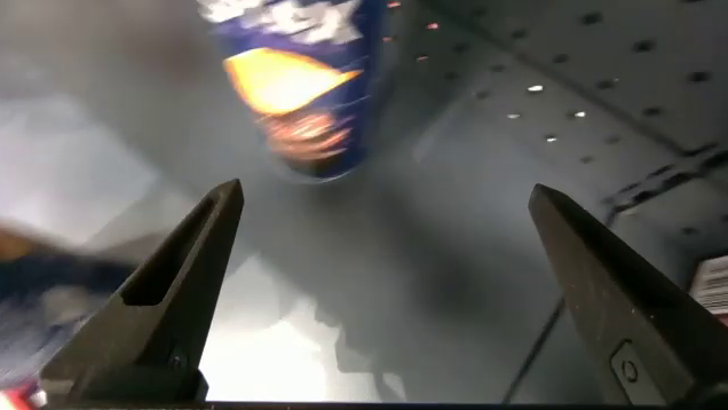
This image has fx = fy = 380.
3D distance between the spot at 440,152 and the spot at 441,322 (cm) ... 11.1
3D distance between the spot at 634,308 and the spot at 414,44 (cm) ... 22.1
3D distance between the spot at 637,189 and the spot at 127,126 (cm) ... 32.7
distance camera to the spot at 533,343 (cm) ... 21.5
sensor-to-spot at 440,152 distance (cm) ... 25.5
